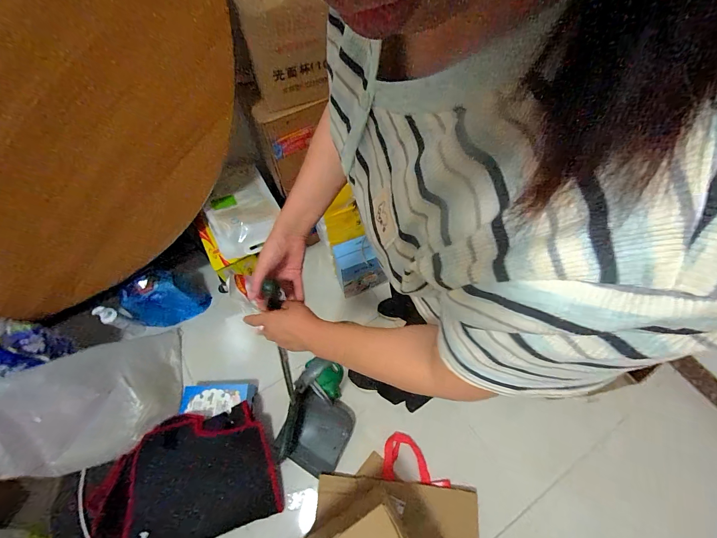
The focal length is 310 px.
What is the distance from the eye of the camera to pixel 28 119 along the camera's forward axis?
0.50 meters

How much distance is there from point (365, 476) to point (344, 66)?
1145mm

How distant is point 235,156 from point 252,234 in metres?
0.29

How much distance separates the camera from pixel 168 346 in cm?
126.8

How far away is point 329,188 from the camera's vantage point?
487 mm

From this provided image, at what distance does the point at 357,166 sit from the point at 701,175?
8.52 inches

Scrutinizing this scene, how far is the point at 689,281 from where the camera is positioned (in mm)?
99

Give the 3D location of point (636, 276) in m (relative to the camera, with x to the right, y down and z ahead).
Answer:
(0.096, 0.002, 0.108)

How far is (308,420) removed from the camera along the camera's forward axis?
1.11 meters

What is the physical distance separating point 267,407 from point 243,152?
926mm

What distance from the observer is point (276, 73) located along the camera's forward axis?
0.80 m

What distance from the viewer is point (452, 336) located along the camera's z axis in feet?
0.82

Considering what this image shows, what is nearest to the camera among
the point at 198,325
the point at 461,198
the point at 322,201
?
the point at 461,198

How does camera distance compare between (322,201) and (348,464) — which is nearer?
(322,201)

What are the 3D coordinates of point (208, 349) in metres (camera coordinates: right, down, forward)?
(-0.667, 0.355, 1.388)

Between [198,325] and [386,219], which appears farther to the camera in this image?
[198,325]

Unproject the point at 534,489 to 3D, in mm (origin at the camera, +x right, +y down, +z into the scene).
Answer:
(564, 706, 1007)

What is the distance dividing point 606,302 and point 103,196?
36.14 inches

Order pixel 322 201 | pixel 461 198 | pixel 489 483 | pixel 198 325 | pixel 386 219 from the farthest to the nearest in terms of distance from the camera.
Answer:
pixel 198 325 → pixel 489 483 → pixel 322 201 → pixel 386 219 → pixel 461 198

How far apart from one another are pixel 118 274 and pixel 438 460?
116.3 centimetres

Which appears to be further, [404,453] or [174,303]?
[174,303]

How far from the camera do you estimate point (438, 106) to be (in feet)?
0.57

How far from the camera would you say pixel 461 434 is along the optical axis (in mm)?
1085
